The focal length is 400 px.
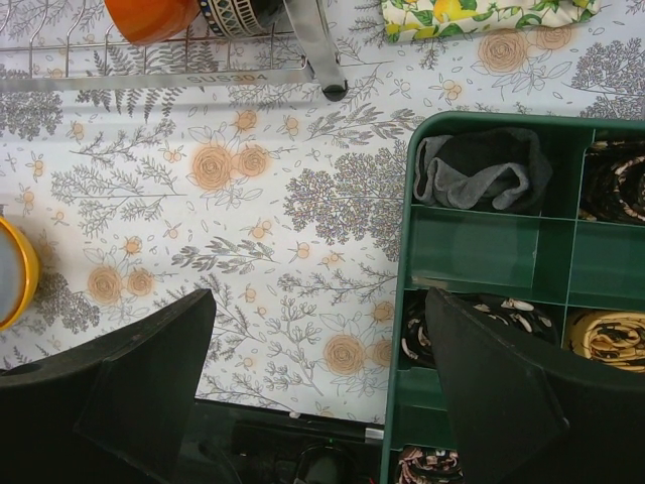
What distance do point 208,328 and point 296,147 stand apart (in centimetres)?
25.8

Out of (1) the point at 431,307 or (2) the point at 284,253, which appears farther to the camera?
(2) the point at 284,253

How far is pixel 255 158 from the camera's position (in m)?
0.38

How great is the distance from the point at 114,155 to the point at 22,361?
0.26m

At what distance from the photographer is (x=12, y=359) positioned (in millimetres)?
441

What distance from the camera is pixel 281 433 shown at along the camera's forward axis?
39.2 centimetres

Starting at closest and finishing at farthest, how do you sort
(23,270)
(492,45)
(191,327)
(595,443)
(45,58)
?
(595,443), (191,327), (492,45), (23,270), (45,58)

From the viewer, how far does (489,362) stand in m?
0.09

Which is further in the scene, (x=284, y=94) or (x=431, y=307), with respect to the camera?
(x=284, y=94)

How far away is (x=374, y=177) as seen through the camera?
1.174 feet

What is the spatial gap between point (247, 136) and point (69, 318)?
0.28 metres

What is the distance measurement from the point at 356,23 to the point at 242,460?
43.3 cm

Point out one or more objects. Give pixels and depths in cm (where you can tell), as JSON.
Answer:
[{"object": "lemon-print cloth", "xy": [474, 13]}, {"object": "orange bowl", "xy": [152, 15], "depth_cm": 27.7}, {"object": "green compartment tray", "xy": [403, 333], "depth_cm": 29.1}]

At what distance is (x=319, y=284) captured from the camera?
374 mm

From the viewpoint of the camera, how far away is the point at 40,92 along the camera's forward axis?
409 mm

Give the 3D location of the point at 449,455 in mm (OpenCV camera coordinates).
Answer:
(103, 170, 320)

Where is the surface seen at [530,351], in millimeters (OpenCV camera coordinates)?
(45, 23, 85)

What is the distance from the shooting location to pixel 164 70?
383mm
